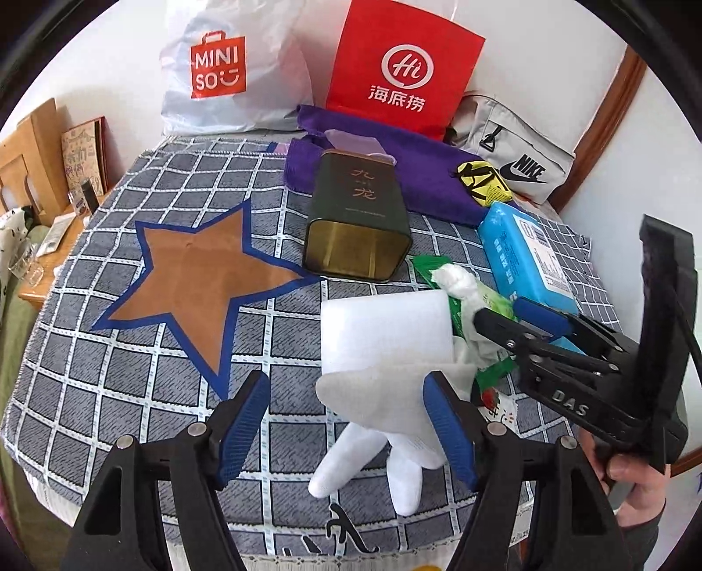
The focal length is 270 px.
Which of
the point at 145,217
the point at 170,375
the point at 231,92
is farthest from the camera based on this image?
the point at 231,92

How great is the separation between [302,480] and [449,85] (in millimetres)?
553

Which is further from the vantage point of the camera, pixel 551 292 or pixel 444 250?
pixel 444 250

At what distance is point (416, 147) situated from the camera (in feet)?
1.342

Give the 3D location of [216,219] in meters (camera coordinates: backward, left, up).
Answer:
(-0.235, 0.128, 0.085)

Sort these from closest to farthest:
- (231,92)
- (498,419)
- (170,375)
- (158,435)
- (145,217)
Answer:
(158,435), (170,375), (498,419), (145,217), (231,92)

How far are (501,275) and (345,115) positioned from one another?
1.156 ft

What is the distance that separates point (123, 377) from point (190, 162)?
27.9 cm

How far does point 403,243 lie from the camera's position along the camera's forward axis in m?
0.199

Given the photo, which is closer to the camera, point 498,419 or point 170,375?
point 170,375

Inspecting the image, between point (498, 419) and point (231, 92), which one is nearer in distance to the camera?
point (498, 419)

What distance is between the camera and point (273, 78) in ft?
0.842

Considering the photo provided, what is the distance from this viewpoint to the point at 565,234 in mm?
458

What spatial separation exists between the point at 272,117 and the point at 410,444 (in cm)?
42.9

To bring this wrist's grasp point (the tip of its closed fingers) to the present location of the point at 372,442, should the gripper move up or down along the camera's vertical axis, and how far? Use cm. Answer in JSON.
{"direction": "down", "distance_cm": 4.5}

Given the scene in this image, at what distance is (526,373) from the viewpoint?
113 mm

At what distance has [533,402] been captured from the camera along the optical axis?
0.210 metres

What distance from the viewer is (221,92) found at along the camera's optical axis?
250 mm

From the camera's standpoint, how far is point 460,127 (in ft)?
1.337

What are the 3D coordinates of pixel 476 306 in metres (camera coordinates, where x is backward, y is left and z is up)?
(-0.197, -0.103, -0.001)

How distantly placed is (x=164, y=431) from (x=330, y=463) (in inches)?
4.34

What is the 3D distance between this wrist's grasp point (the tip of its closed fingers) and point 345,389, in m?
0.008

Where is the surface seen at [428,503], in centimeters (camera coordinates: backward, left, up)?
(-14.6, -5.7, -13.9)

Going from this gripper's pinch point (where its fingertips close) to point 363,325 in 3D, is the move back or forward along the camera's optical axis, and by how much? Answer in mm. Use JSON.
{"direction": "forward", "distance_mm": 32}

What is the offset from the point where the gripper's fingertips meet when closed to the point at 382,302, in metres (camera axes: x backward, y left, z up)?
(-0.036, -0.022, 0.036)

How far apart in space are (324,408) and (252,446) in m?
0.054

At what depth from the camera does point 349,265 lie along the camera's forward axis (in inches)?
8.72
